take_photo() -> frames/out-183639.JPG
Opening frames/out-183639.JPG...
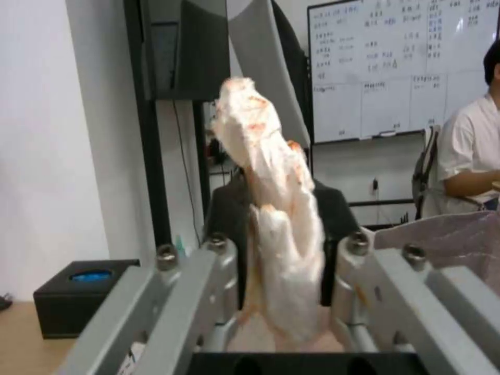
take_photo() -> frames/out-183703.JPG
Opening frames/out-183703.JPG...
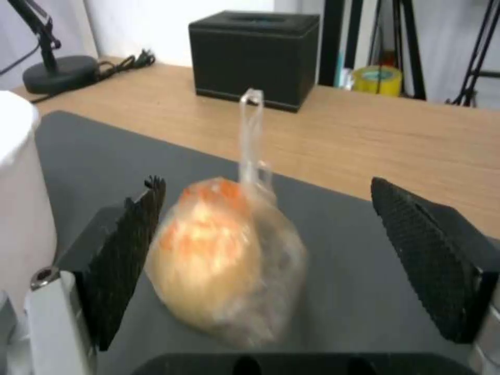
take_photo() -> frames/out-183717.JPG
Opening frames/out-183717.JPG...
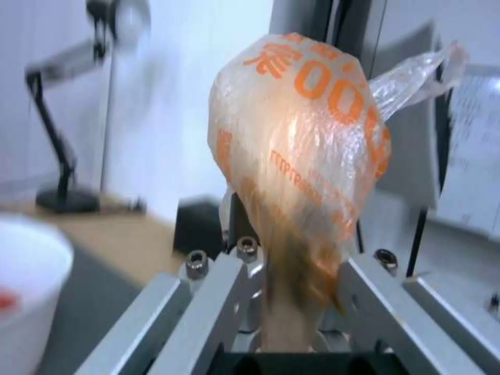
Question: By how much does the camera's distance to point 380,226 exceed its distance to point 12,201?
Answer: Close to 1.89 m.

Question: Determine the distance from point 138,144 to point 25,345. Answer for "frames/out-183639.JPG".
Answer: Close to 0.48 m.

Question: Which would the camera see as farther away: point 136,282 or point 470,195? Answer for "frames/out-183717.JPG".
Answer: Point 470,195 sits farther back.

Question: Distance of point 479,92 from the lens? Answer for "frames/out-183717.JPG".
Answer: It's 2.08 m away.

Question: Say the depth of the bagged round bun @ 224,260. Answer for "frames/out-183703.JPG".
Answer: Estimated at 0.15 m.

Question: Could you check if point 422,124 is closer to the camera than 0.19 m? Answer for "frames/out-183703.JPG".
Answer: no

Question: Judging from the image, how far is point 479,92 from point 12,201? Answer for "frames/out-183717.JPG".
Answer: Around 2.95 m, point to point.

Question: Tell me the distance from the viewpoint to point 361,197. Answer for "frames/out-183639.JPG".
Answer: Its depth is about 2.75 m.

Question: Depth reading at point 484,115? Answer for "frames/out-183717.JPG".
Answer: Its depth is about 2.06 m.

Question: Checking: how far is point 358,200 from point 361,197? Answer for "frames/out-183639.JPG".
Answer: 0.03 m

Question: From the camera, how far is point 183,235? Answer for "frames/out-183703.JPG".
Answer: It's 0.16 m away.

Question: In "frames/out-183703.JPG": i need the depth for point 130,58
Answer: Approximately 0.60 m.

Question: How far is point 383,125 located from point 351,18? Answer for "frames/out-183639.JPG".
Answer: About 0.83 m, straight-line.

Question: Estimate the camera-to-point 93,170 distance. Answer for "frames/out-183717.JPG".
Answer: Point 93,170 sits about 0.85 m away.

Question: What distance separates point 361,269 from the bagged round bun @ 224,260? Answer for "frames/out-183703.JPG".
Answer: It's about 0.11 m.

